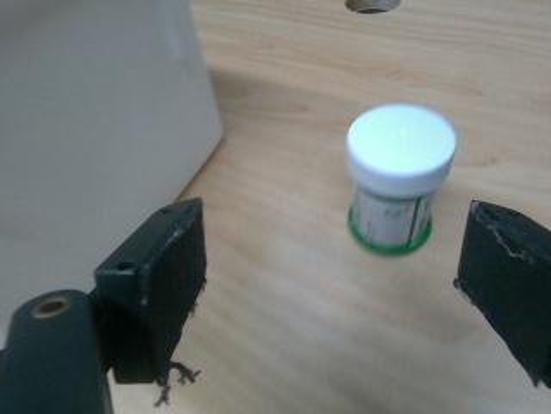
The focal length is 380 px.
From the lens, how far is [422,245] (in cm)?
16.9

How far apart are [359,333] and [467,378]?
42 millimetres

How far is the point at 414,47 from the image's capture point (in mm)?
277

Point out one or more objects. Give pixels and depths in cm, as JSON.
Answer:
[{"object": "jar", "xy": [400, 163], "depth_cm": 13.2}]

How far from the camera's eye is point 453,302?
0.493ft

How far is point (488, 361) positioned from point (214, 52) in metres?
0.290

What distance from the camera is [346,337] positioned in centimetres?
14.9

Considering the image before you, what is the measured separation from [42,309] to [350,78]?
24.3cm

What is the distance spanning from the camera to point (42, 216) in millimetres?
136

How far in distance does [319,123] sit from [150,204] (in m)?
0.114

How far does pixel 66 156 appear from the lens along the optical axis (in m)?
0.138

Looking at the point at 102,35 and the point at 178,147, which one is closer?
the point at 102,35

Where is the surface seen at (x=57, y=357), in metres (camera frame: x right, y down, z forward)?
(-0.030, 0.021, 0.054)

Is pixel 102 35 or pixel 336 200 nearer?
pixel 102 35

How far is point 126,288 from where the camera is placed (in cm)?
6.7

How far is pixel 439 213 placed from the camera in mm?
179

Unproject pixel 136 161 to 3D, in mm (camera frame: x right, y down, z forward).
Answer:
(-61, -20, 169)

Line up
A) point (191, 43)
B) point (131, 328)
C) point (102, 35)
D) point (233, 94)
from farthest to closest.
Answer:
point (233, 94), point (191, 43), point (102, 35), point (131, 328)
